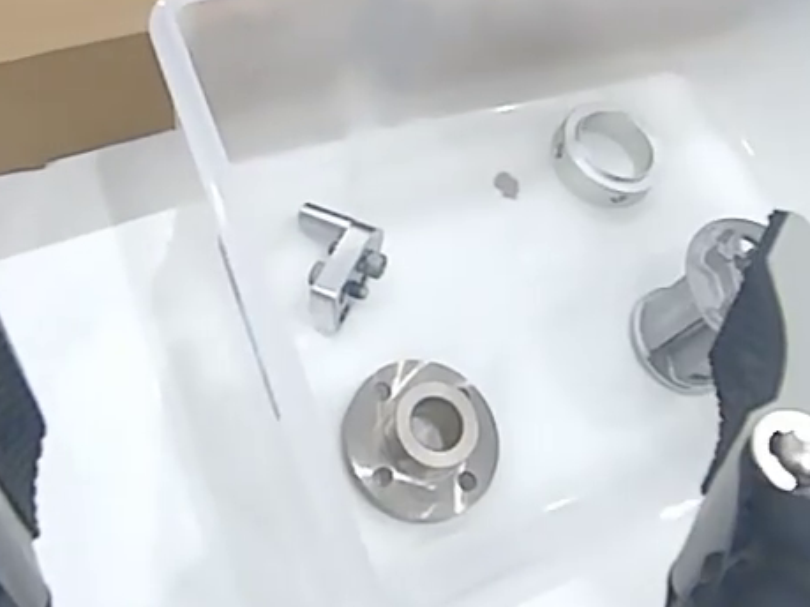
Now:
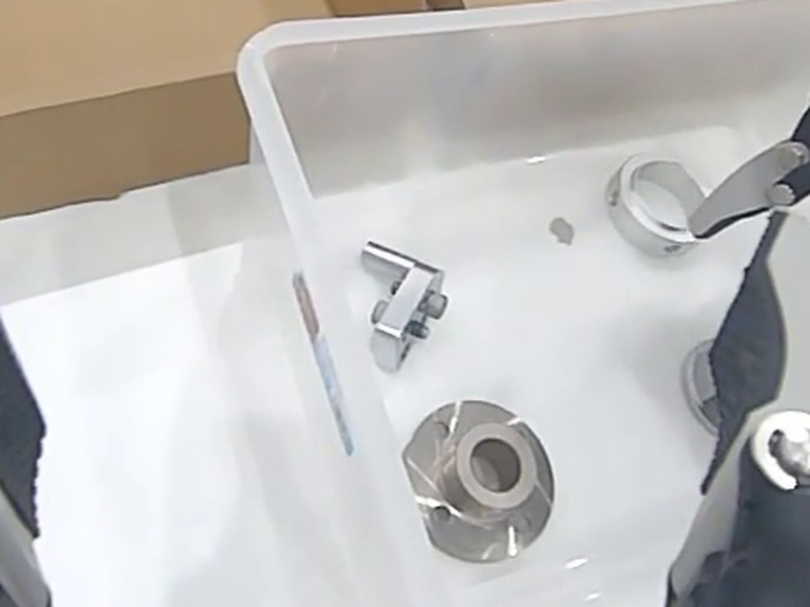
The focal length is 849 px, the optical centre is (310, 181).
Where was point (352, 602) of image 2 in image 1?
[292, 568]
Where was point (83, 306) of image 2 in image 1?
[9, 279]
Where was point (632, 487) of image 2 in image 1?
[579, 441]
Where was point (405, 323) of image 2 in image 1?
[342, 284]
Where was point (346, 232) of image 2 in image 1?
[282, 193]
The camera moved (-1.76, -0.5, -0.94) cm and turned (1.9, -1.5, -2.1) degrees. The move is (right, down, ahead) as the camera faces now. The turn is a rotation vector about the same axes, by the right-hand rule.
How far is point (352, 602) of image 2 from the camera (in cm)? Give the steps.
Same point in image 1: (292, 568)
Lens distortion: small
Without the rotation = (292, 568) rotated by (-1.9, 1.5, 2.1) degrees = (299, 602)
Disparity in x = 299 - 352 = -53 px
Pixels from centre = 299 - 310 = -11 px
Depth = (focal length * move right - pixels from centre * move ahead) / disparity = (849 * (-1.76) - (-11) * (-0.94)) / (-53) = (-1494.24 - 10.34) / (-53) = -1504.58 / (-53) = 28.4 cm
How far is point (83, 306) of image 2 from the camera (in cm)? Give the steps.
Same point in image 1: (9, 279)
Lens distortion: small
Without the rotation = (9, 279) rotated by (-1.9, 1.5, 2.1) degrees = (29, 296)
Disparity in x = 29 - 83 = -54 px
Pixels from centre = 29 - 310 = -281 px
Depth = (focal length * move right - pixels from centre * move ahead) / disparity = (849 * (-1.76) - (-281) * (-0.94)) / (-54) = (-1494.24 - 264.14) / (-54) = -1758.38 / (-54) = 32.6 cm
